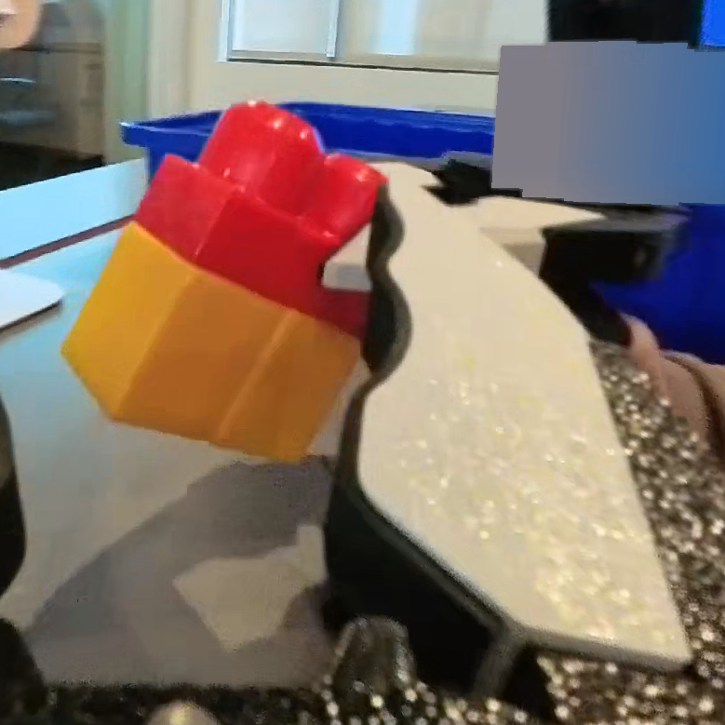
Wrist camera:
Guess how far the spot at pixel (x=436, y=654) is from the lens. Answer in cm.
7.8 centimetres
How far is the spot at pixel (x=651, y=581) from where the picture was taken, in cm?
7.7 centimetres
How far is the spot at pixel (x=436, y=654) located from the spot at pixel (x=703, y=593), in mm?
23 millimetres
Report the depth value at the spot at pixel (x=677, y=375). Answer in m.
0.286 metres
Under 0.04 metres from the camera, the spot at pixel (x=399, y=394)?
No
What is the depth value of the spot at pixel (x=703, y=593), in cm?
7.7 centimetres
